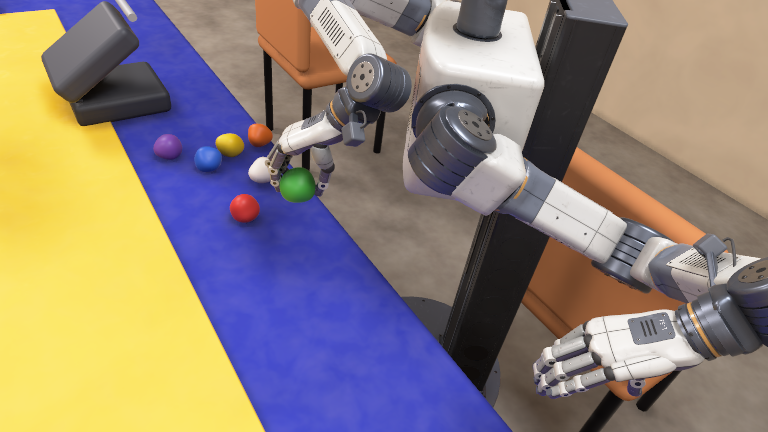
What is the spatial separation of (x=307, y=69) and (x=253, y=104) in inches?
33.58

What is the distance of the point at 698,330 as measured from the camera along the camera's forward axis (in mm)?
520

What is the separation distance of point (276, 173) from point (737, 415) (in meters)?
1.764

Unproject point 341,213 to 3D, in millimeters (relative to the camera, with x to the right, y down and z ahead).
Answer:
(-183, -11, 2271)

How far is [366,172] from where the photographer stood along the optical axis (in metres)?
2.517

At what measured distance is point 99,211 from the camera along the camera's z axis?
1.050 metres

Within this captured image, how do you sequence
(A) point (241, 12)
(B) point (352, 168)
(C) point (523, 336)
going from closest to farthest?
(C) point (523, 336) → (B) point (352, 168) → (A) point (241, 12)

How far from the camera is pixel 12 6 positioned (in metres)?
1.739

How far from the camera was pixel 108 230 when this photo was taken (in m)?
1.014

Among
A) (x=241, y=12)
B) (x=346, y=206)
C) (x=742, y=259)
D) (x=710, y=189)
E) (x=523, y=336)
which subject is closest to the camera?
(x=742, y=259)

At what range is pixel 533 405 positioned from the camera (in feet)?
5.495

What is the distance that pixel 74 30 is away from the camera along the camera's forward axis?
50.03 inches

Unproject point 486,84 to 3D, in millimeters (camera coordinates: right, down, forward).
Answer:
(148, -190, 759)

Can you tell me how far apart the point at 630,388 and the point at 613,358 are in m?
0.120

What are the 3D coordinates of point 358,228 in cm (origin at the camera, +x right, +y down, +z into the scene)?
(-10.7, 5.2, 221.1)

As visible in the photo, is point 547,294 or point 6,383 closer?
point 6,383

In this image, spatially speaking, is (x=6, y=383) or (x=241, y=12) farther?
(x=241, y=12)

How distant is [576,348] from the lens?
582 millimetres

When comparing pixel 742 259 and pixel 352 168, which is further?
pixel 352 168

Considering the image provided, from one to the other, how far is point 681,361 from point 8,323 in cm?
94.7

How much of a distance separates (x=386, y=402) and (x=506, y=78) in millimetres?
519

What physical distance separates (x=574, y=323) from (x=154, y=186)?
1.001 meters

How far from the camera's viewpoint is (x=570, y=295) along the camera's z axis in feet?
4.011
